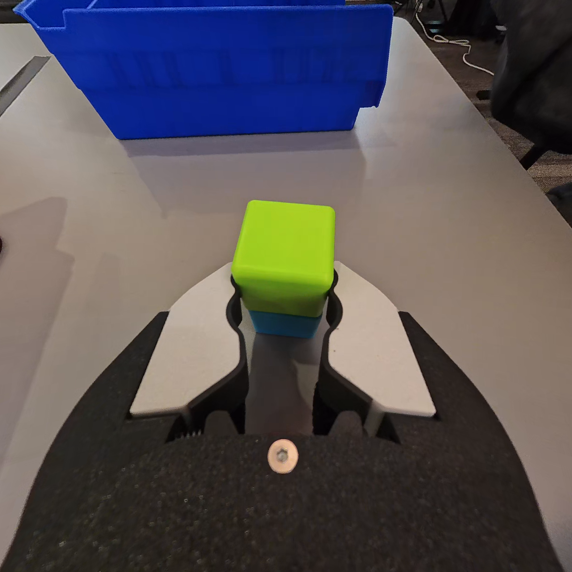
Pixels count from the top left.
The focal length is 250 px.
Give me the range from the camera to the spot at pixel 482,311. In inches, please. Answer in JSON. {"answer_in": 7.1}
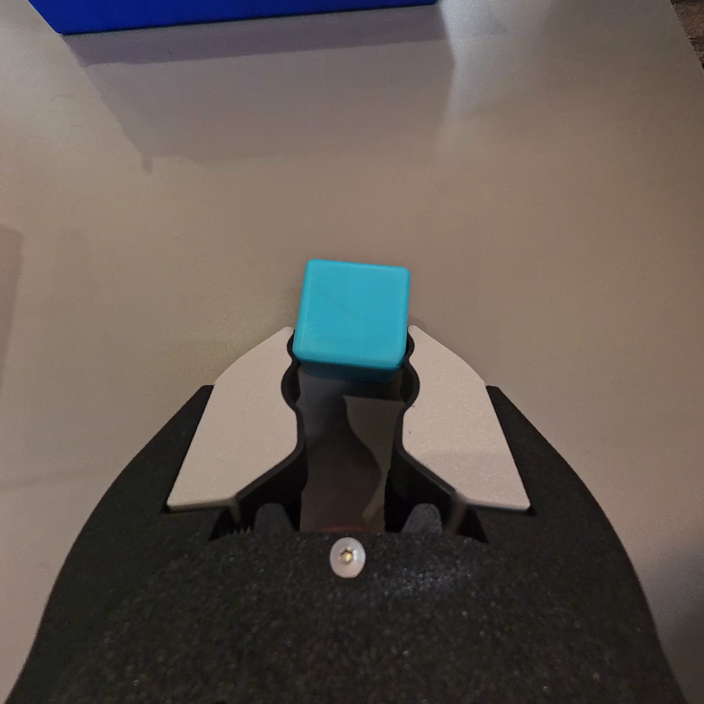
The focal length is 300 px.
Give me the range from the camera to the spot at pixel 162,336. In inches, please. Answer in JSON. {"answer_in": 6.0}
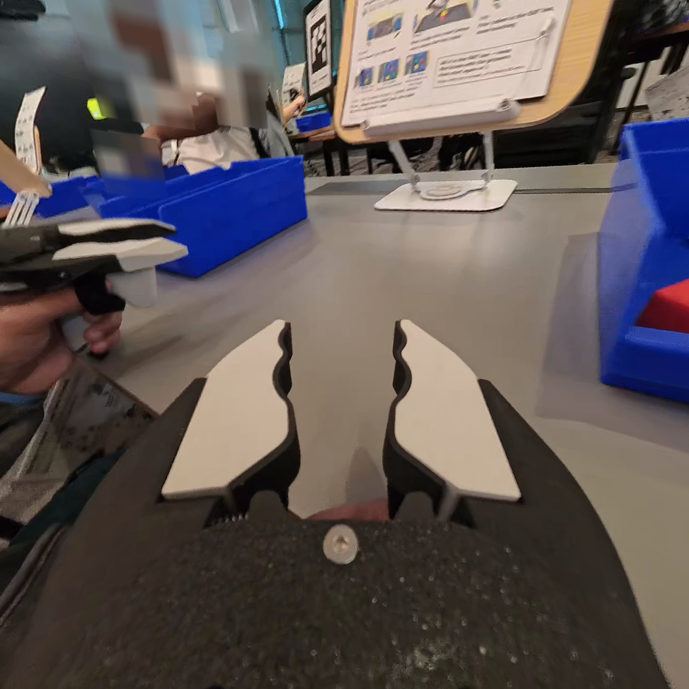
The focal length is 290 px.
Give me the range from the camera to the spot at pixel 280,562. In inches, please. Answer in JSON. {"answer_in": 1.9}
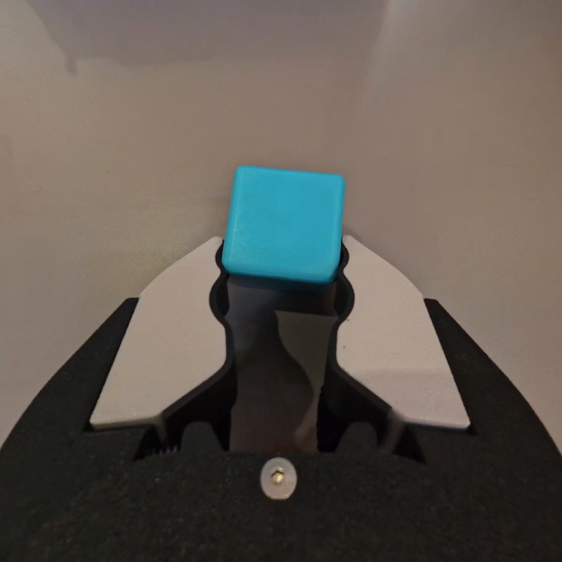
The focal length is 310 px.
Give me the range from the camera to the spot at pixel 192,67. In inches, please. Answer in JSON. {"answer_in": 6.7}
